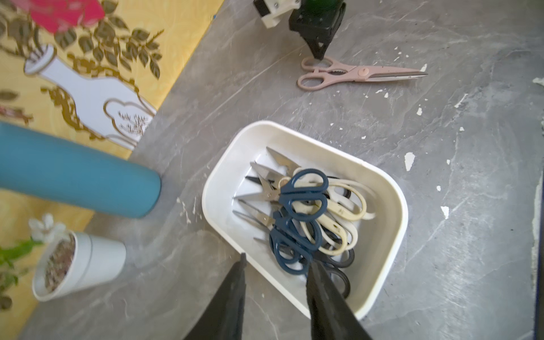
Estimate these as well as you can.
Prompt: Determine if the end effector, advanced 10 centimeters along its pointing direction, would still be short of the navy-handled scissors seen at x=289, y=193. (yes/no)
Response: Yes.

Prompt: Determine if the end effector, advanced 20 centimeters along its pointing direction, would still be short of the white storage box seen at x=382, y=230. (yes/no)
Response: No.

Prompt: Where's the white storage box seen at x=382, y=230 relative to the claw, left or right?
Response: Right.

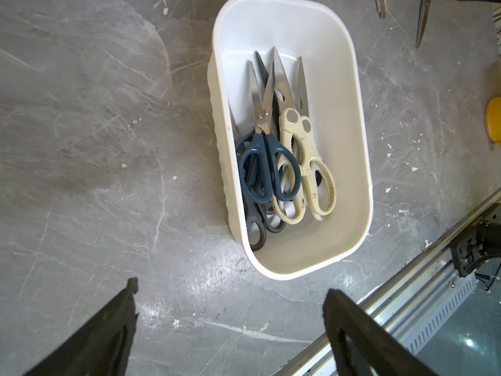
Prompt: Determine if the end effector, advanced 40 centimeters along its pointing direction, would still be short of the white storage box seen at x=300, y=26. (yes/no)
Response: No.

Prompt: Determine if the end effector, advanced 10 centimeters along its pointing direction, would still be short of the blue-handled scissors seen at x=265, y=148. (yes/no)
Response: Yes.

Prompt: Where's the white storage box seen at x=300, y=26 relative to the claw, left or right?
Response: Right.

